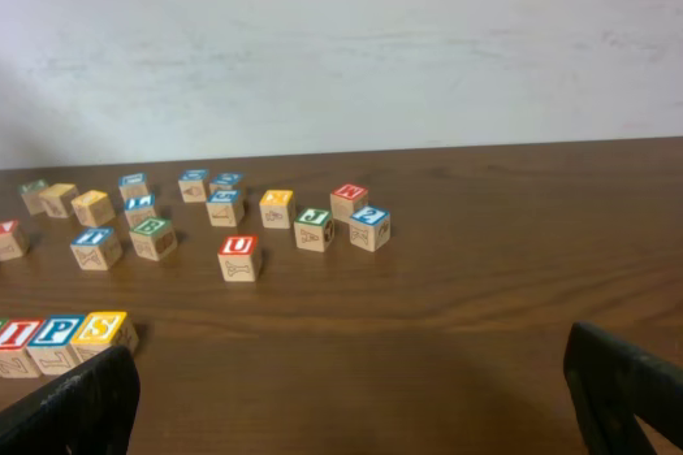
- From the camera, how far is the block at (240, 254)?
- 36.9 cm from the camera.
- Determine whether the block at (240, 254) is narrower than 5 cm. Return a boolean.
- True
